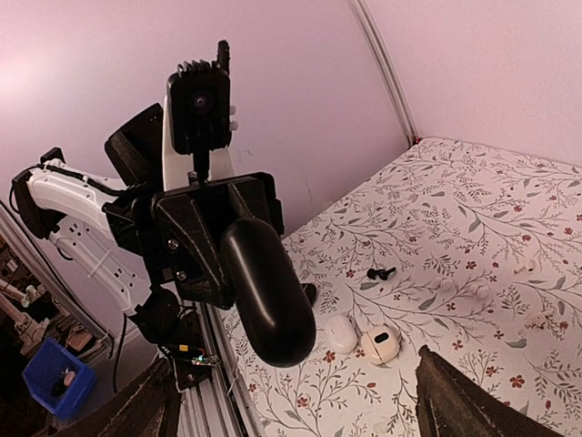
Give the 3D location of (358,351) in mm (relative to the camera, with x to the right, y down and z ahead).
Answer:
(92, 187, 395)

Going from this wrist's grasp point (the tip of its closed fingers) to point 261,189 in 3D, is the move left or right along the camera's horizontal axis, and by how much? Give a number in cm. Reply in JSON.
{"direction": "left", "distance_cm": 2.0}

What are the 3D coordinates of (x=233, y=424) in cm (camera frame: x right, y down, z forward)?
(-8.6, 30.1, 37.5)

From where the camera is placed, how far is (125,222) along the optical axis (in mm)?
289

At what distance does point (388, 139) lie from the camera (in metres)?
0.850

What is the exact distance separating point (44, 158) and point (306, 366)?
0.499m

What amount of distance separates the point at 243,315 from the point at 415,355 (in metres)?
0.324

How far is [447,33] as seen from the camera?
53.0 centimetres

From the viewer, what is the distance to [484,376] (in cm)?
27.5

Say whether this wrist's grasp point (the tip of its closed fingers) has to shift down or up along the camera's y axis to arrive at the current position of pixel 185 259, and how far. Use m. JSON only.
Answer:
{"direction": "up", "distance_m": 0.027}

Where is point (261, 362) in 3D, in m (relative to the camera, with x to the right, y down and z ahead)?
(-0.049, 0.232, 0.455)

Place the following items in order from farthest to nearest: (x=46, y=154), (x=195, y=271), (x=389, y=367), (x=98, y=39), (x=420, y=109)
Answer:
(x=420, y=109), (x=98, y=39), (x=46, y=154), (x=389, y=367), (x=195, y=271)

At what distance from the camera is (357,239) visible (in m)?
0.598

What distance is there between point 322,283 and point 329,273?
1.00 inches

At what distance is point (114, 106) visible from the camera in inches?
21.97

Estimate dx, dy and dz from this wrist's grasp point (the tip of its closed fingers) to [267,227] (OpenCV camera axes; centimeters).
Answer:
(-1.2, -4.8, 3.6)

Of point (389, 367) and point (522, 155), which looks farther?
point (522, 155)

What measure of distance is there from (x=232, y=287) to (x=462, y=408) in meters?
0.092

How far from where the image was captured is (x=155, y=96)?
588mm

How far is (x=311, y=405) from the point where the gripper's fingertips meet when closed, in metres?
0.328

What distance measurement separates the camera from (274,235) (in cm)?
12.7

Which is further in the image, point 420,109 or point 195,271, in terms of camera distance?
point 420,109

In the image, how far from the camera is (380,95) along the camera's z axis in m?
0.798

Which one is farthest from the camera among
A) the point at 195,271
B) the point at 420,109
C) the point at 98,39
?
the point at 420,109

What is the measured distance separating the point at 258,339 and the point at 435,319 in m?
0.353

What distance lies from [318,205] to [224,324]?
1.318 ft
